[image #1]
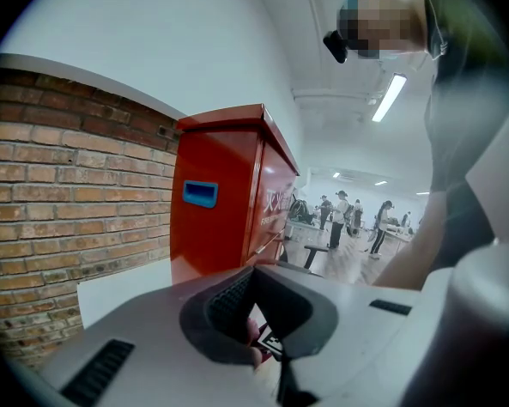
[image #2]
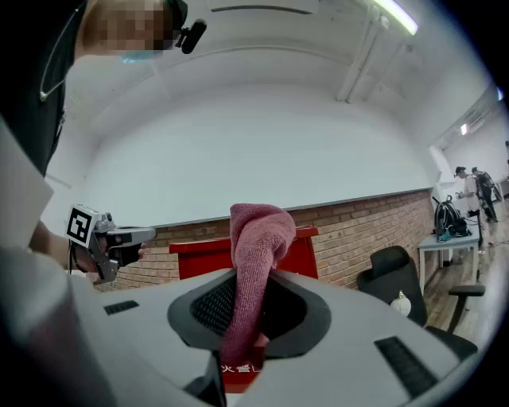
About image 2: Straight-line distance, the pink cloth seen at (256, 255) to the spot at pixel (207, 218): 661 mm.
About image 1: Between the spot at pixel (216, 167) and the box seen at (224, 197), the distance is 48 mm.
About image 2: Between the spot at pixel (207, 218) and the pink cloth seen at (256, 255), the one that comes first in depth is the pink cloth seen at (256, 255).
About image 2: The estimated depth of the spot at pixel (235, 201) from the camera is 719 mm.
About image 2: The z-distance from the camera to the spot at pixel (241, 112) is 955 mm.
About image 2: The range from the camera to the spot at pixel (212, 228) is 812 mm.
